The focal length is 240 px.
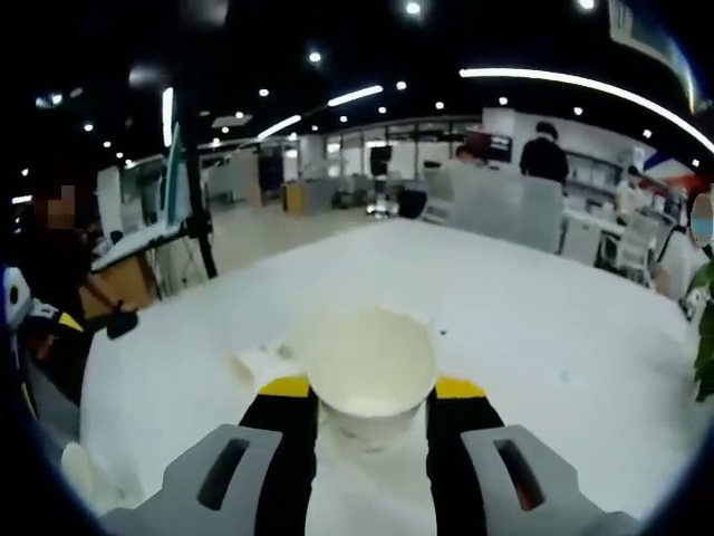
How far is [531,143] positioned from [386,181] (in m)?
3.786

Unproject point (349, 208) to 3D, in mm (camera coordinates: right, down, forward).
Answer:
(-441, -1509, 5509)

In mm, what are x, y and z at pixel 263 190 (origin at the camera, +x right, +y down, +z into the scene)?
(-2704, -2097, 5446)

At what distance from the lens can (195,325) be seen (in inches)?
13.28

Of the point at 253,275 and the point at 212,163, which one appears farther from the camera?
the point at 212,163

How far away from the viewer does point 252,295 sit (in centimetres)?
44.0

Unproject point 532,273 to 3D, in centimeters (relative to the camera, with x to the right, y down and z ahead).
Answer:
(43.1, 0.5, 51.1)

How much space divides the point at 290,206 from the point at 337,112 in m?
2.608

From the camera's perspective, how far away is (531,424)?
169mm

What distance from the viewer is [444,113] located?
4349 mm

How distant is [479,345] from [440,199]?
6.869ft

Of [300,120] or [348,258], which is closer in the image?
[348,258]

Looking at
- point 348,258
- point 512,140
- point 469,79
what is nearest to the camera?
point 348,258

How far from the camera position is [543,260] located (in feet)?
1.951

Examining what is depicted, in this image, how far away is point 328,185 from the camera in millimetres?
5143

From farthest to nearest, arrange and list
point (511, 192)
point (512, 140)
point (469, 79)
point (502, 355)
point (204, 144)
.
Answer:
point (204, 144) > point (469, 79) > point (512, 140) > point (511, 192) > point (502, 355)

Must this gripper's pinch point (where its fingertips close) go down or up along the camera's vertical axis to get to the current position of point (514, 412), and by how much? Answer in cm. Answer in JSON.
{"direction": "down", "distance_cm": 10.2}

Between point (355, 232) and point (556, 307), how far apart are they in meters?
0.676

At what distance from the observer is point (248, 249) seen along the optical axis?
3.171 meters

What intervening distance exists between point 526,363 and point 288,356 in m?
0.298

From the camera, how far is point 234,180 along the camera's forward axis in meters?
5.193

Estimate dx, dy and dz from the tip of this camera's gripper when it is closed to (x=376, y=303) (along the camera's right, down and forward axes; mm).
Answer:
(3, 1, 288)

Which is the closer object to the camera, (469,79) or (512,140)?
(512,140)

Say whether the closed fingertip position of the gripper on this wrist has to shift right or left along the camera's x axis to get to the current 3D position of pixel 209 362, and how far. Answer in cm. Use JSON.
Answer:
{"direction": "left", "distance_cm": 23.9}

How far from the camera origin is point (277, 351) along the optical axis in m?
0.218

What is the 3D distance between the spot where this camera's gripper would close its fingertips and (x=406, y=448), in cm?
12.3

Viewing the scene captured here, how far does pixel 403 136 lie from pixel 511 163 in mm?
3403
